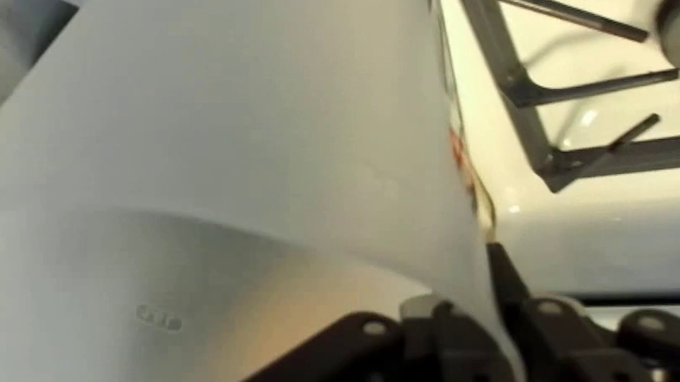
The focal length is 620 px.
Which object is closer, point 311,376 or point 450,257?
point 311,376

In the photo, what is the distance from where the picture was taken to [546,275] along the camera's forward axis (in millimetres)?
497

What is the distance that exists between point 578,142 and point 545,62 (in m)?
0.070

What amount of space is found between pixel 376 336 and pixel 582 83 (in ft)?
1.085

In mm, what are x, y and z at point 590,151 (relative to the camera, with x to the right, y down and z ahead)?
(173, -27, 424)

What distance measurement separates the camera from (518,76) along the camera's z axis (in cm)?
40.5

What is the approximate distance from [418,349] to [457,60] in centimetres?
31.4

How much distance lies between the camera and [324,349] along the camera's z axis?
0.112 metres

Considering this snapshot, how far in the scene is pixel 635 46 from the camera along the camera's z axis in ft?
1.159

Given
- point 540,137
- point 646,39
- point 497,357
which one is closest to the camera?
point 497,357

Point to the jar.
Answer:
(289,102)

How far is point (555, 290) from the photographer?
0.491m

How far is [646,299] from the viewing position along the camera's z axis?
0.457m

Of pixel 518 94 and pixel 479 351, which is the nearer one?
pixel 479 351

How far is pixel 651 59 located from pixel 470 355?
31.6 cm

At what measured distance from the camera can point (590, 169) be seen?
42.6cm

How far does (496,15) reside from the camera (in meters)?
0.370

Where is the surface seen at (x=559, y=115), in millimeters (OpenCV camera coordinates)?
(150, -52, 420)
